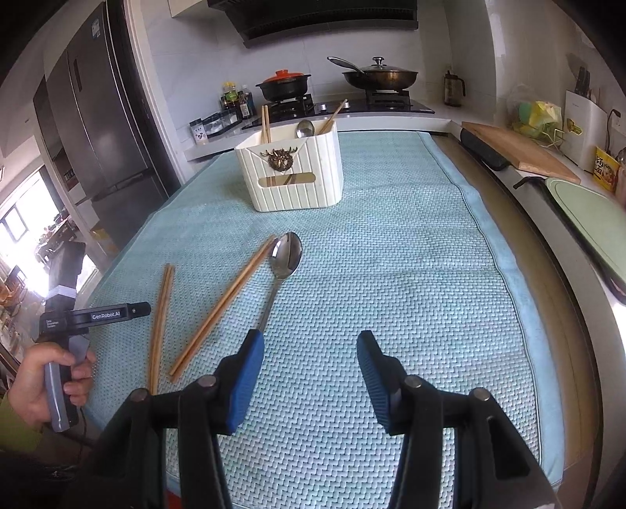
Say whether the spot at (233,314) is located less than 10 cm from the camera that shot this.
no
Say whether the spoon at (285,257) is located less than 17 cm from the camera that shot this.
no
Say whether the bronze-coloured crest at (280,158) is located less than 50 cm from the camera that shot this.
yes
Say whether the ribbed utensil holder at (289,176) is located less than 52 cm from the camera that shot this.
yes
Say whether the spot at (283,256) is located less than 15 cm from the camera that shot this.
no
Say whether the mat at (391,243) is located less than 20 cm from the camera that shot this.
no
